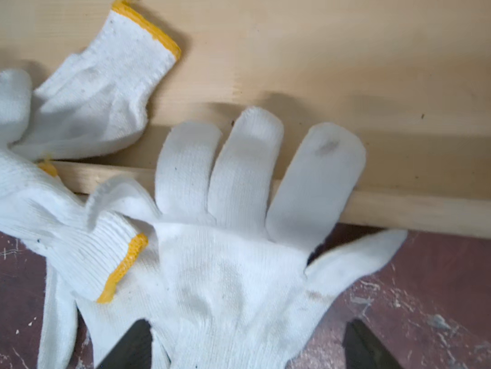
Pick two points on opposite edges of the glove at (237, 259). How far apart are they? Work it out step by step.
Actual size ≈ 17.5 cm
Edges: (171, 360), (328, 123)
Apparent size = √((328 - 171)² + (360 - 123)²) = 284 px
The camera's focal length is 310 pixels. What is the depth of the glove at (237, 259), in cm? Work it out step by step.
Distance from the camera = focal length · actual size / apparent size = 310 · 17.5 / 284 = 19.1 cm
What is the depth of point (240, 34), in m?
0.211
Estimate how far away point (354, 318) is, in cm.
18.6
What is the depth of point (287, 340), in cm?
18.7
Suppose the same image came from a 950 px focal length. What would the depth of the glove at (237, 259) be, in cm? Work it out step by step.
Distance from the camera = focal length · actual size / apparent size = 950 · 17.5 / 284 = 58.5 cm
